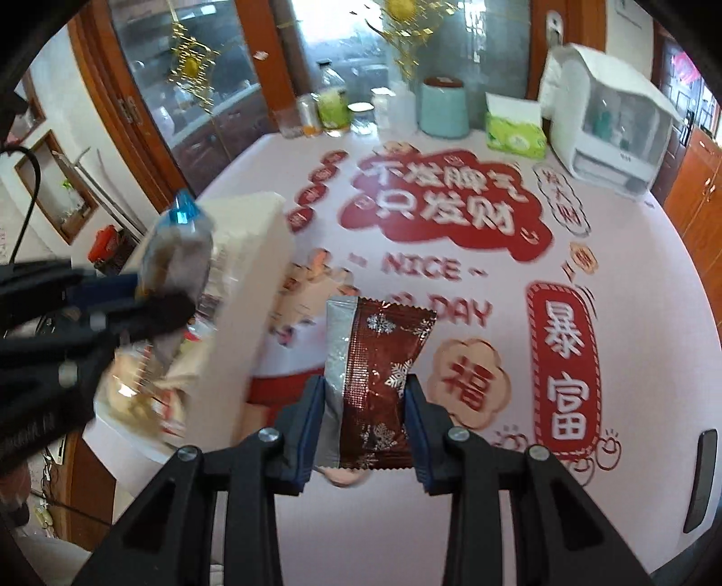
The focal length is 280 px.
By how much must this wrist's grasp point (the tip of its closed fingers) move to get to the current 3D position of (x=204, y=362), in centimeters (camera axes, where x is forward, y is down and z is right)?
(6.3, 0.5, -12.7)

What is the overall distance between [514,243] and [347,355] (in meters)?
0.315

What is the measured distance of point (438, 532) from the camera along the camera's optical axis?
0.174 m

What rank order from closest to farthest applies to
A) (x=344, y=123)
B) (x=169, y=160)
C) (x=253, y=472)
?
(x=253, y=472) < (x=344, y=123) < (x=169, y=160)

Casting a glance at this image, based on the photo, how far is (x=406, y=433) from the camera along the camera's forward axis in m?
0.107

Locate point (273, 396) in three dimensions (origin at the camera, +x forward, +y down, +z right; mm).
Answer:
(261, 88, -90)

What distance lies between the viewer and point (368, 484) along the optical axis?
207 millimetres

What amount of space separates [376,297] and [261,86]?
686mm

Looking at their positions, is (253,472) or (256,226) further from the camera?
(256,226)

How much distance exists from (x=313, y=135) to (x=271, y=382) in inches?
23.45

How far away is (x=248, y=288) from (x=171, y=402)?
149 millimetres

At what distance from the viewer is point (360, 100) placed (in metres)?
0.547

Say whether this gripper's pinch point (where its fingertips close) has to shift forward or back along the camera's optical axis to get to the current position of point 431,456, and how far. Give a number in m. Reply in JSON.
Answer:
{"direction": "back", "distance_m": 0.057}

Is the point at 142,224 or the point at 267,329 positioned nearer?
the point at 267,329

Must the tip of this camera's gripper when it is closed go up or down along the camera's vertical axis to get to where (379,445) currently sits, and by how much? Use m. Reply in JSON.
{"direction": "down", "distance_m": 0.020}

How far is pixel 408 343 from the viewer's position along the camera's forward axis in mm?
124

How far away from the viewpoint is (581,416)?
7.87 inches

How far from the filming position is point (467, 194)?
0.387m

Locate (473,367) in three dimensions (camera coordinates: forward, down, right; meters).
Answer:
(0.250, 0.055, 0.108)

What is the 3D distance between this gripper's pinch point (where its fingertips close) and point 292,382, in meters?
0.159

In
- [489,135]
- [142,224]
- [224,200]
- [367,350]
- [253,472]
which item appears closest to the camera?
[253,472]

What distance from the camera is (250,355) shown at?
267 mm

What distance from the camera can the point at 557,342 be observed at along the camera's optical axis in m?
0.246

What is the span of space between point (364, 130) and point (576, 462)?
2.337ft

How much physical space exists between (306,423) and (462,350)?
20.9 cm

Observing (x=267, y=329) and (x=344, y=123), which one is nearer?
(x=267, y=329)

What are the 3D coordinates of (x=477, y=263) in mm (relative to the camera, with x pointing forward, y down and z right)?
(314, -57, 141)
